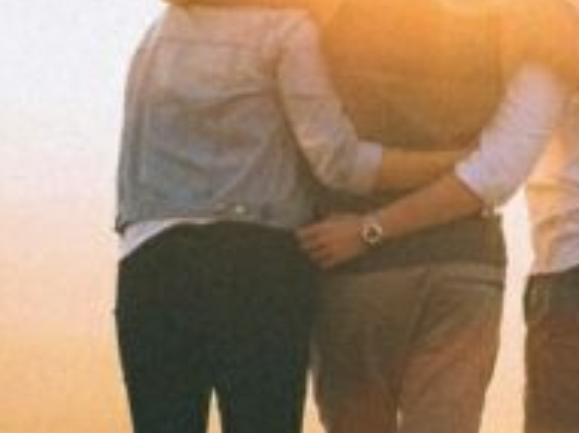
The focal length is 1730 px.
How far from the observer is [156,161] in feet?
13.3

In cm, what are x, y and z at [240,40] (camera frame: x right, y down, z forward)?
(-11, -41, 405)

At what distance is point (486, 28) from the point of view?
4133 millimetres

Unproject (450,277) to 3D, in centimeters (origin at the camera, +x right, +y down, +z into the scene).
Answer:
(38, 15, 415)

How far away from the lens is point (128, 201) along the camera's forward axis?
408 centimetres

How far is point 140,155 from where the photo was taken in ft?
13.4

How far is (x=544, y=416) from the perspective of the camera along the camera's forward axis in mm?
4020

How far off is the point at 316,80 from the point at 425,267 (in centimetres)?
53

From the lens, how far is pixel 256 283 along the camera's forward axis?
3.94m

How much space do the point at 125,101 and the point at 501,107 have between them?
890 mm

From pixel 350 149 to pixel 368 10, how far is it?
0.34m

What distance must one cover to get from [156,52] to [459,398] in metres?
1.09

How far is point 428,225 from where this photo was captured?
13.5 ft

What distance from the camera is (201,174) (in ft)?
13.1

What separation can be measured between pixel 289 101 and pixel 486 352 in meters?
0.79

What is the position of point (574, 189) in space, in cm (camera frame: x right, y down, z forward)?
(68, -7, 412)

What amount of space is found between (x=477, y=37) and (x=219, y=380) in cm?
101

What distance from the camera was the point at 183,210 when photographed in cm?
398
